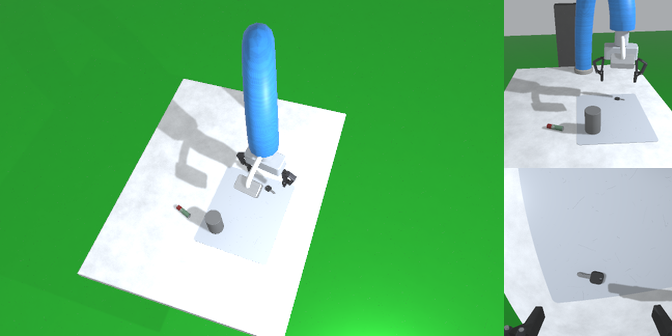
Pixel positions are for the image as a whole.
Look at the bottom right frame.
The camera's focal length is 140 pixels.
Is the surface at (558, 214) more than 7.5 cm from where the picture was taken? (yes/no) yes
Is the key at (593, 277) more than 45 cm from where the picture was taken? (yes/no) no
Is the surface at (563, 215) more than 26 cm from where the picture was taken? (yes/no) no
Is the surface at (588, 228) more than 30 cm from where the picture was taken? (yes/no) no
